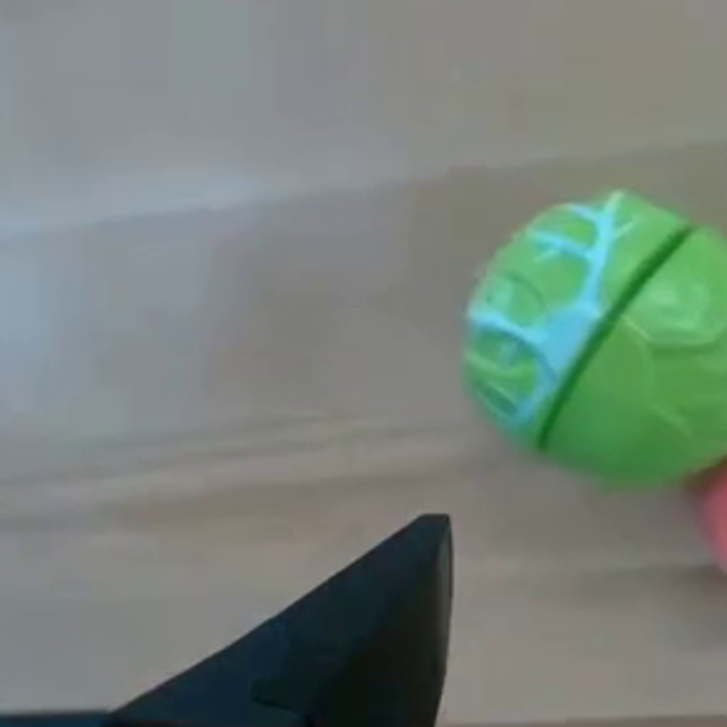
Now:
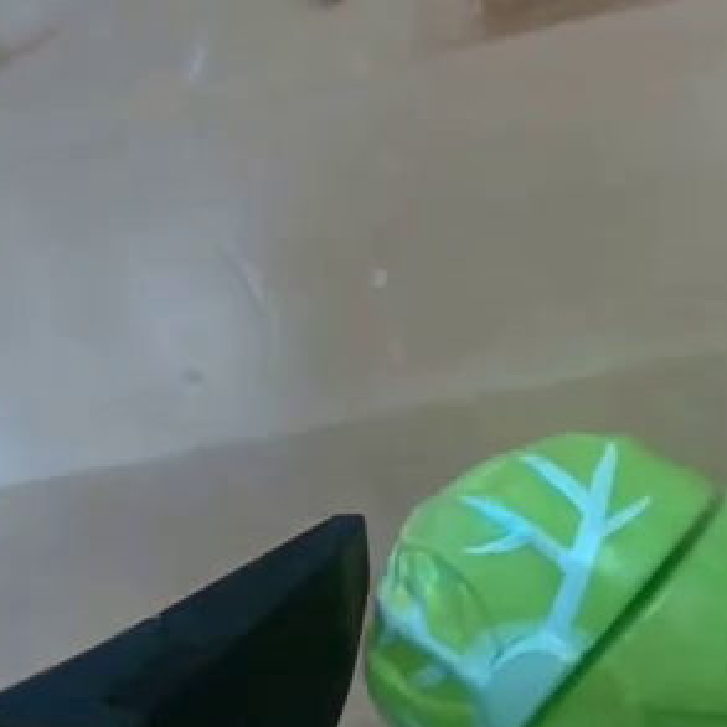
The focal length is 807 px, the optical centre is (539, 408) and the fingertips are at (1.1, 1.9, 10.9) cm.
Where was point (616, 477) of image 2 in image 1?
[619, 205]
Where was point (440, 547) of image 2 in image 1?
[510, 266]
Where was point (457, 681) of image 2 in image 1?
[525, 346]
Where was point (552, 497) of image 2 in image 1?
[578, 219]
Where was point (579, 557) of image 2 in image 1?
[598, 251]
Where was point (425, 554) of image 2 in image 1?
[500, 276]
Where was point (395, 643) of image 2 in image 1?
[483, 337]
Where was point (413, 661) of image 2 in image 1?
[495, 346]
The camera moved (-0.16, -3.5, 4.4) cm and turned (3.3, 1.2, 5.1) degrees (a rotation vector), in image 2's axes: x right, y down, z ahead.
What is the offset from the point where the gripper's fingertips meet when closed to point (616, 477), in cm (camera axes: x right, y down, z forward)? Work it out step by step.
Same point in image 1: (619, 205)
Lens distortion: small
Corrected for the turn = (619, 205) rotated by (-3.3, -1.2, -5.1) degrees = (585, 249)
Parallax in y = 249 - 477 = -228 px
Pixels from centre = 249 - 408 = -159 px
Depth = (focal length * move down - pixels from centre * move ahead) / parallax = (807 * (-3.5) - (-159) * 4.4) / (-228) = (-2824.5 - (-699.6)) / (-228) = -2124.9 / (-228) = 9.3 cm
Right of the camera = (x - centre x) * depth / focal length = (616 - 539) * 9.3 / 807 = 0.9 cm
Down from the camera = (y - centre y) * depth / focal length = (477 - 408) * 9.3 / 807 = 0.8 cm
From the fingertips = (right, down, depth) - fingertips = (0.9, 0.8, 9.3) - (1.1, 1.9, 10.9) = (-0.2, -1.1, -1.6) cm
Between the fingers? maybe
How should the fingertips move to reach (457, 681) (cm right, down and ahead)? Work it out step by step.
Same point in image 1: (525, 346)
Lens distortion: small
Corrected for the turn = (525, 346) rotated by (-3.3, -1.2, -5.1) degrees = (505, 395)
Parallax in y = 395 - 681 = -286 px
Pixels from centre = 395 - 408 = -13 px
Depth = (focal length * move down - pixels from centre * move ahead) / parallax = (807 * (-3.5) - (-13) * 4.4) / (-286) = (-2824.5 - (-57.2)) / (-286) = -2767.3 / (-286) = 9.7 cm
Right of the camera = (x - centre x) * depth / focal length = (457 - 539) * 9.7 / 807 = -1.0 cm
Down from the camera = (y - centre y) * depth / focal length = (681 - 408) * 9.7 / 807 = 3.3 cm
From the fingertips = (right, down, depth) - fingertips = (-1.0, 3.3, 9.7) - (1.1, 1.9, 10.9) = (-2.1, 1.4, -1.2) cm
Between the fingers? maybe
